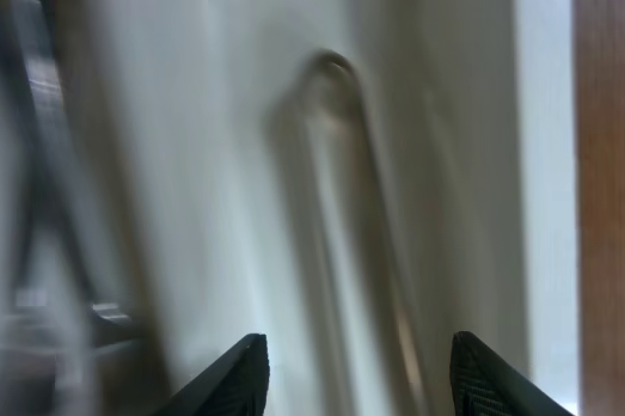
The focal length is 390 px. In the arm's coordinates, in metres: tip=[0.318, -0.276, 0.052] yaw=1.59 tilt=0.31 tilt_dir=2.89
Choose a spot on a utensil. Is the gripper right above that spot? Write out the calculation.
Utensil: pixel (350, 215)
Going straight down, the gripper lands at: (346, 275)
Offset right in the image ≈ 0.001 m
Offset up in the image ≈ 0.024 m
Image right, in the arm's axes = (cos(yaw), sin(yaw)) = (cos(1.59), sin(1.59)) = (-0.019, 1.000)
Image up, in the arm's axes = (-sin(yaw), cos(yaw)) = (-1.000, -0.019)
Move = offset right × image right + offset up × image up = 0.001 × (-0.019, 1.000) + 0.024 × (-1.000, -0.019) = (-0.024, 0.001) m
Target = tip + move = (0.318, -0.276) + (-0.024, 0.001) = (0.294, -0.275) m
Length of the move = √((-0.024)² + 0.001²) = 0.024 m
Lined up (within 0.02 m)? 0.024 ≥ 0.02, so no
